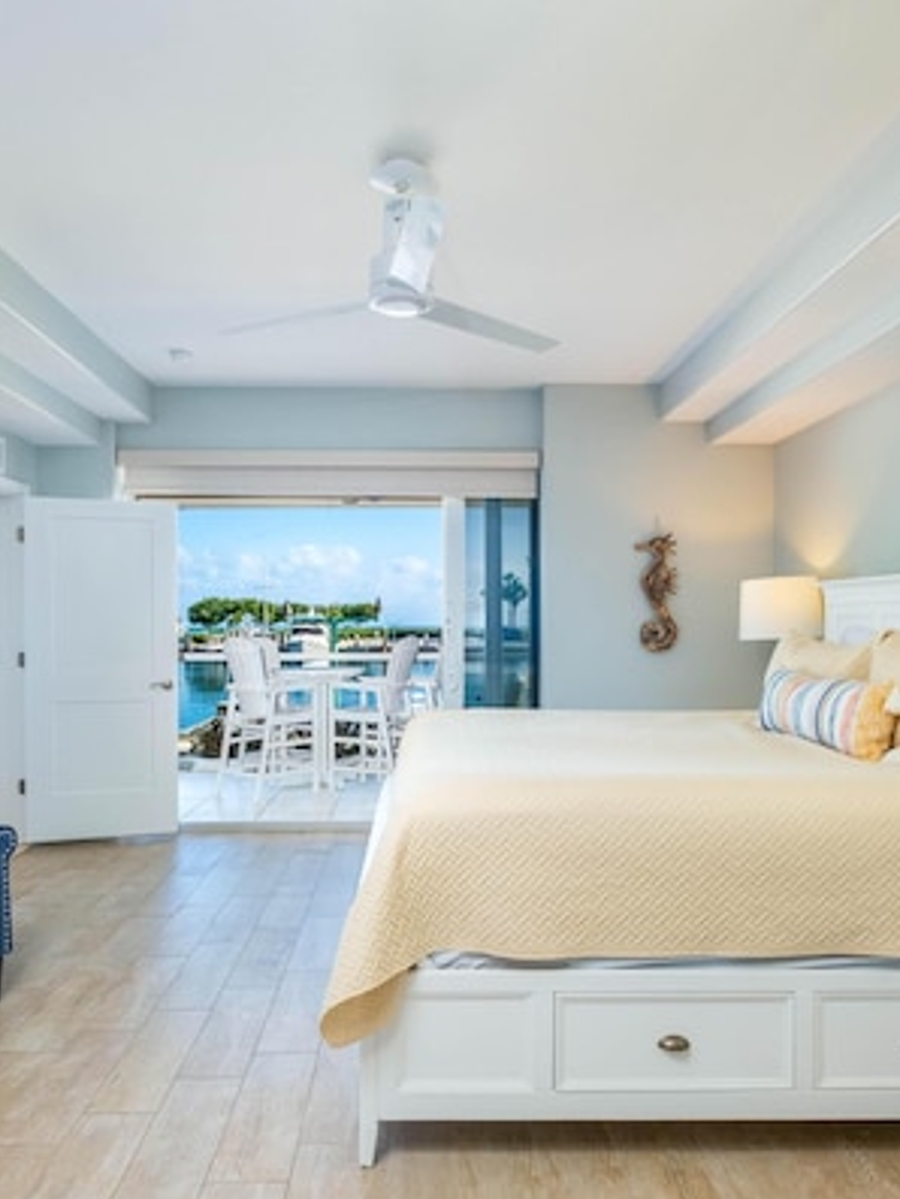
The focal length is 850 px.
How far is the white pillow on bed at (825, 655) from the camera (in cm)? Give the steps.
Edges: (771, 653), (871, 660)
True size ≈ 38.6 cm
Size in the image = √((871 - 771)² + (660 - 653)²) = 100 px
Distance from the camera = focal length · true size / size in the image = 850 · 38.6 / 100 = 328.1 cm
